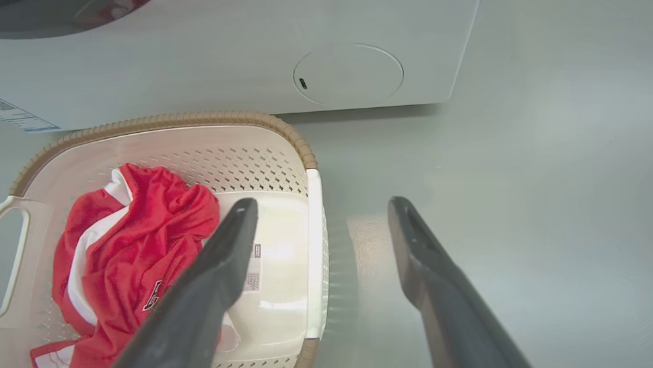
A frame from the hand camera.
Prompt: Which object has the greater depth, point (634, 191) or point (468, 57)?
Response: point (468, 57)

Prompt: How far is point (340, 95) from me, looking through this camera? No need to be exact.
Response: about 370 millimetres

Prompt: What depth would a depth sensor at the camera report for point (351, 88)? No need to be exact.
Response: about 358 millimetres

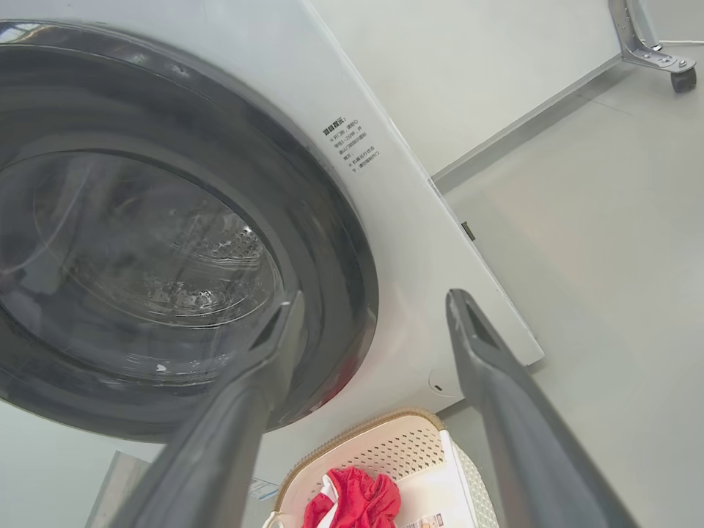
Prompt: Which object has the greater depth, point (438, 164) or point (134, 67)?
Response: point (438, 164)

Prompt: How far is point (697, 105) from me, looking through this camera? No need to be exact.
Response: about 659 millimetres

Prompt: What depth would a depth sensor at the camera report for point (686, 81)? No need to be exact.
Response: about 687 millimetres

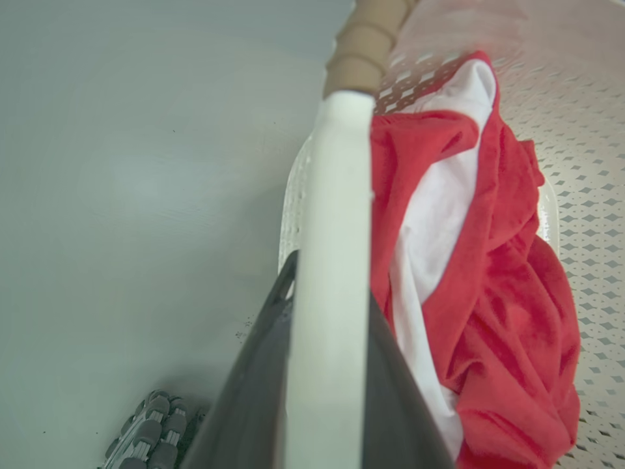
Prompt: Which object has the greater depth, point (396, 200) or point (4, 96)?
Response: point (4, 96)

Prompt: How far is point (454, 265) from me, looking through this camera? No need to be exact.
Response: about 131 millimetres

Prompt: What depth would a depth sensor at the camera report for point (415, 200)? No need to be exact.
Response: about 127 millimetres

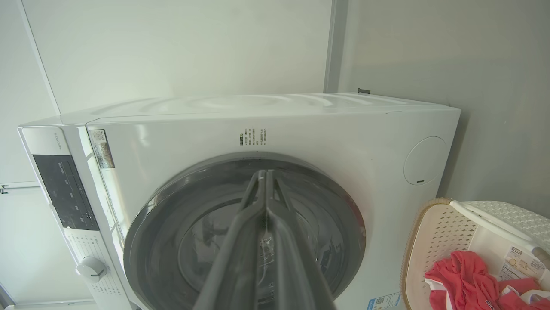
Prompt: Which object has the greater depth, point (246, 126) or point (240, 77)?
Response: point (240, 77)

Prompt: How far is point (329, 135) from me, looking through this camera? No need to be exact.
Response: about 382 millimetres

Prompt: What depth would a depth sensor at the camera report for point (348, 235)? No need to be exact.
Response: about 442 millimetres

